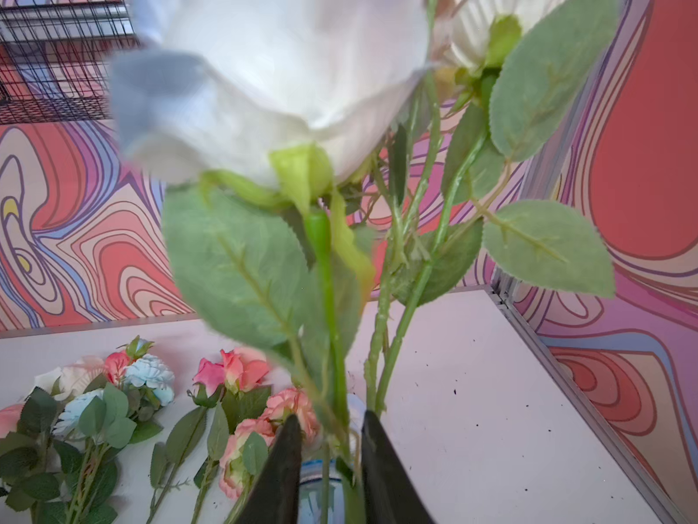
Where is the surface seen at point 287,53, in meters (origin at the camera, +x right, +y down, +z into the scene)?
(-0.011, -0.035, 0.051)

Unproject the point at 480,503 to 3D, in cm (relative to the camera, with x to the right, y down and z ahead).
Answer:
(14.7, 25.5, 34.3)

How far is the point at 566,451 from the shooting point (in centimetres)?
39.0

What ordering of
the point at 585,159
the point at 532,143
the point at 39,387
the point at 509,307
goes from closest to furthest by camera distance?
the point at 532,143 → the point at 39,387 → the point at 585,159 → the point at 509,307

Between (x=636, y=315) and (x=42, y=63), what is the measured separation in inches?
33.50

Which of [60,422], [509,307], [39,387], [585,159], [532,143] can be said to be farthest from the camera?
[509,307]

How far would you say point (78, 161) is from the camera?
43.1 cm

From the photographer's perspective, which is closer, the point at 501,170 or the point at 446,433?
the point at 501,170

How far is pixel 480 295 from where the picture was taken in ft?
2.021

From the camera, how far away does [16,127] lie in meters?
0.394

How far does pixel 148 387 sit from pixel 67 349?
278 mm

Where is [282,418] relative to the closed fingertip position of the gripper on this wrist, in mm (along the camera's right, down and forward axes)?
(-76, 134, 268)

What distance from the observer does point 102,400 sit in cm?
34.3

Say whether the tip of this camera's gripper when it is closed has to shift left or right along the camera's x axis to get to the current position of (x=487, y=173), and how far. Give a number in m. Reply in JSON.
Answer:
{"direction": "right", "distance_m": 0.070}

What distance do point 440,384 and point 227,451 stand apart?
309 millimetres

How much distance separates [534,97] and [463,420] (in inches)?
15.93

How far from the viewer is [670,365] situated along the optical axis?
1.251ft

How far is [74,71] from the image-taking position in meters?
0.372

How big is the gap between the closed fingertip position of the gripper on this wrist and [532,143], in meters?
0.136

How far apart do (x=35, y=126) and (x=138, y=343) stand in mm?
341

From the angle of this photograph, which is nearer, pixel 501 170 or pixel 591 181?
pixel 501 170

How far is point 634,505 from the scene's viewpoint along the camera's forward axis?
0.350 m

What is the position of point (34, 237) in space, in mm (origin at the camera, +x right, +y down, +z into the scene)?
(-563, -42, 476)

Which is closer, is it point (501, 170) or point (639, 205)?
point (501, 170)

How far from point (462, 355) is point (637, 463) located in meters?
0.231

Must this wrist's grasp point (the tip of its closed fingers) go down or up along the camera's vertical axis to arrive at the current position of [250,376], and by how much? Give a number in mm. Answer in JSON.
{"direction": "down", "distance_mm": 104}

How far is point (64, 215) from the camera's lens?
0.466 meters
